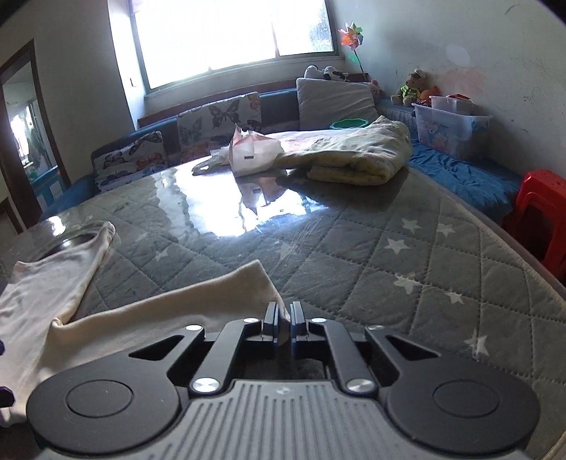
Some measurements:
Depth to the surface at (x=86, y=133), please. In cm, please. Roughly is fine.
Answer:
The camera is 158 cm from the surface at (x=86, y=133).
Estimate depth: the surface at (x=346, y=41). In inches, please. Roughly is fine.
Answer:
Close to 64 in.
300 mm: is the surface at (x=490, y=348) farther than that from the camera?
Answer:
No.
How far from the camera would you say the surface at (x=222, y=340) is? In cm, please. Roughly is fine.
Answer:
8 cm from the camera.
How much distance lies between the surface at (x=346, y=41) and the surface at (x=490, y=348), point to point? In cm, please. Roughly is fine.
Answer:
Around 233 cm.
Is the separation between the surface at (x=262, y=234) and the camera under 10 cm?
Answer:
No.
